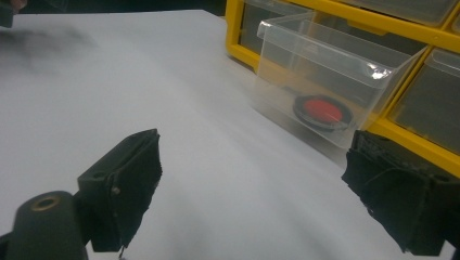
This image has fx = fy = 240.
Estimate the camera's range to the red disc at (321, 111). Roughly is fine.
21 centimeters
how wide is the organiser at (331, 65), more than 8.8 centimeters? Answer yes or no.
Yes
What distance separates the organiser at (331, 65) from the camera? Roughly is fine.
18 centimeters
